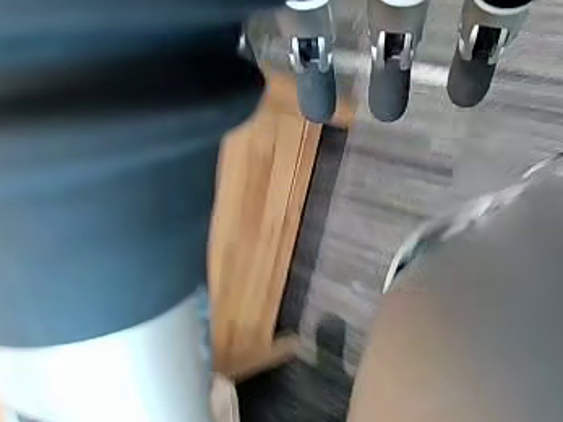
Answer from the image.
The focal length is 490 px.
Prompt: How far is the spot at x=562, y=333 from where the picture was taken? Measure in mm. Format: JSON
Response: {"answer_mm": 100}

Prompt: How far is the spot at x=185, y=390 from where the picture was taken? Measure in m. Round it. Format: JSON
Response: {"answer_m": 0.08}

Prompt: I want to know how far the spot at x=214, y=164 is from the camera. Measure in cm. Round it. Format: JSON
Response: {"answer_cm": 7}

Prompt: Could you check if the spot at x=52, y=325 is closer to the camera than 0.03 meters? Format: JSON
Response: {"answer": false}

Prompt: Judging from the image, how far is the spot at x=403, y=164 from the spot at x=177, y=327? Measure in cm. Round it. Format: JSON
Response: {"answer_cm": 79}

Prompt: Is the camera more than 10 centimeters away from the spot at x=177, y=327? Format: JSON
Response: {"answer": false}

